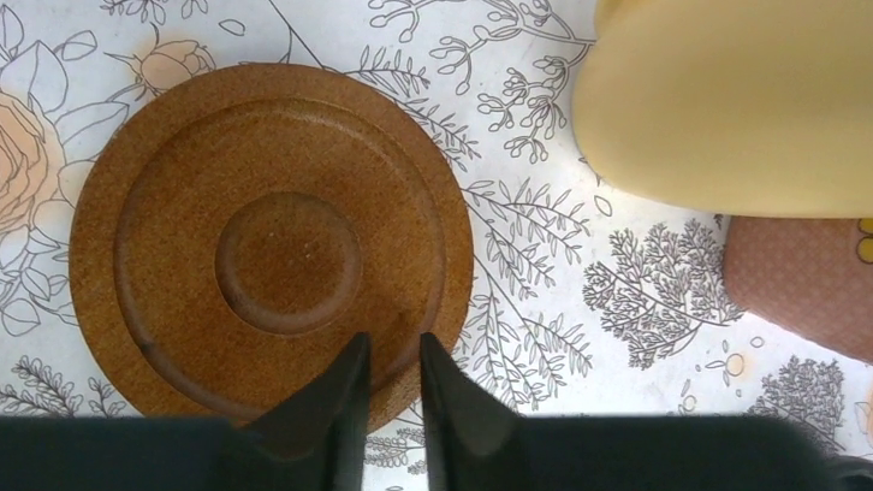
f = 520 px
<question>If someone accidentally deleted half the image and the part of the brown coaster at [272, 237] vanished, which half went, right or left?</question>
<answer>left</answer>
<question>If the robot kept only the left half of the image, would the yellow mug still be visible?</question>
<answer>no</answer>
